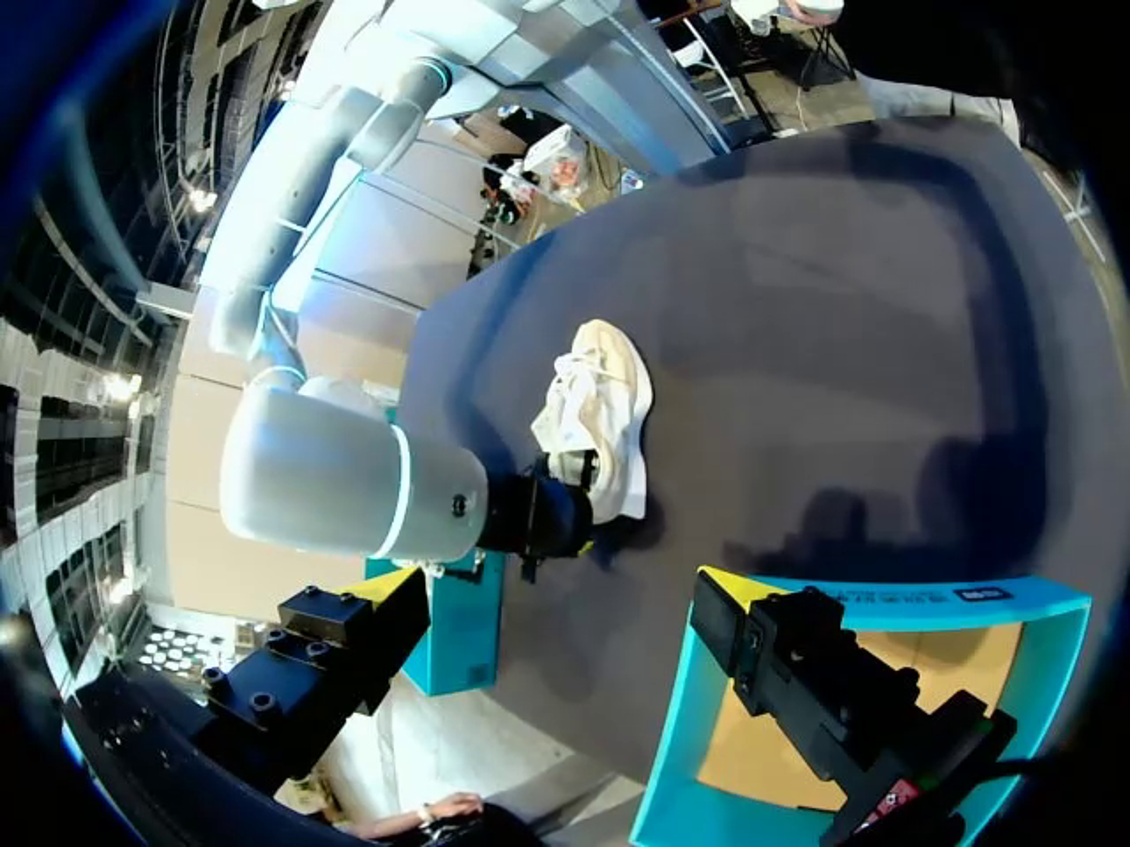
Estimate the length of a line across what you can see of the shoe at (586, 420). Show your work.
True span ≈ 13.1 cm
Endpoints: (538, 417), (642, 424)
Apparent span = sqrt((642 - 538)^2 + (424 - 417)^2) = 104 px
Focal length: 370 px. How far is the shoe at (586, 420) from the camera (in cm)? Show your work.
Distance = focal length * true span / apparent span = 370 * 13.1 / 104 = 46.6 cm
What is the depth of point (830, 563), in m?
0.286
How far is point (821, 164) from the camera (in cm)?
33.3
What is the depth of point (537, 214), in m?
2.319
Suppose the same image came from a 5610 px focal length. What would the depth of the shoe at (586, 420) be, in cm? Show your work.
Distance = focal length * true span / apparent span = 5610 * 13.1 / 104 = 706.6 cm
